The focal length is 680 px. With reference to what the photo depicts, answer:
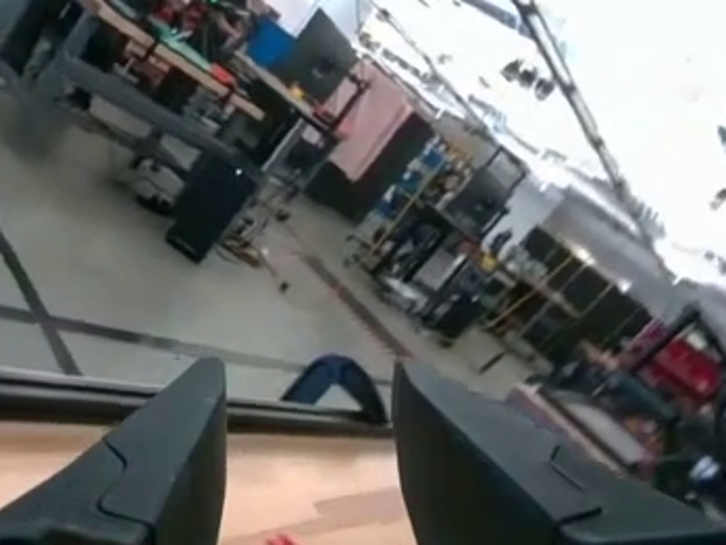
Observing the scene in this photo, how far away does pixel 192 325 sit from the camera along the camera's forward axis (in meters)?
3.013

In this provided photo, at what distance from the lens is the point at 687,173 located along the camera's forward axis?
5.183 metres

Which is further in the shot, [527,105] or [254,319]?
[527,105]

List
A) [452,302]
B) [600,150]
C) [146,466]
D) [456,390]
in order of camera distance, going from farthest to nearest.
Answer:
1. [452,302]
2. [600,150]
3. [456,390]
4. [146,466]

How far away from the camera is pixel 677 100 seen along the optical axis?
5.028 metres

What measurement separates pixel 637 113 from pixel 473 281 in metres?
1.680

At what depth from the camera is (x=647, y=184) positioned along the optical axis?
5.195 meters

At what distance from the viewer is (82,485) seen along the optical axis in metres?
0.060

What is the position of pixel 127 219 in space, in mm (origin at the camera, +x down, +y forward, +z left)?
(-294, 3574, 1298)

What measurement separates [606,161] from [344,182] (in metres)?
1.969

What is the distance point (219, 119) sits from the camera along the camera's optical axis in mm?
4109

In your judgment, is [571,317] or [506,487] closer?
[506,487]

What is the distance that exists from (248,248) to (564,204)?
7.998 feet

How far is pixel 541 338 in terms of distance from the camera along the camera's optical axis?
556.8 cm

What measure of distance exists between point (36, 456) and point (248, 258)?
425.5cm

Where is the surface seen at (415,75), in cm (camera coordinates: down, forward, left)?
(-150.8, 529.9, -37.5)

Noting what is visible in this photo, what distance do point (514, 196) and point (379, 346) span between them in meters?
1.594

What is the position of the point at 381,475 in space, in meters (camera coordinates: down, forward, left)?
(0.195, 0.657, -0.015)

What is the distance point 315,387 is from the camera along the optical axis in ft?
2.400

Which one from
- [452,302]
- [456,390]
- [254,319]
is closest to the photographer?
[456,390]

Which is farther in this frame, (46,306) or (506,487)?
(46,306)

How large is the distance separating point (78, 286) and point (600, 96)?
403.6 centimetres

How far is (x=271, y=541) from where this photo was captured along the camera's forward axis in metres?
0.428
